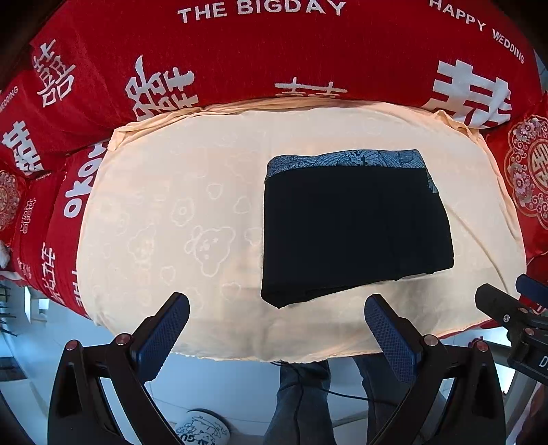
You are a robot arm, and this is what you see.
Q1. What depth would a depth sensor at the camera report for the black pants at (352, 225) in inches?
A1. 11.2 inches

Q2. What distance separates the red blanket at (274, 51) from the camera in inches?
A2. 11.5 inches

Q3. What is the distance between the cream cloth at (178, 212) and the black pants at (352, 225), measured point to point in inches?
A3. 12.5 inches

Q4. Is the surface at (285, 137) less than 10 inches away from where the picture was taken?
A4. nope

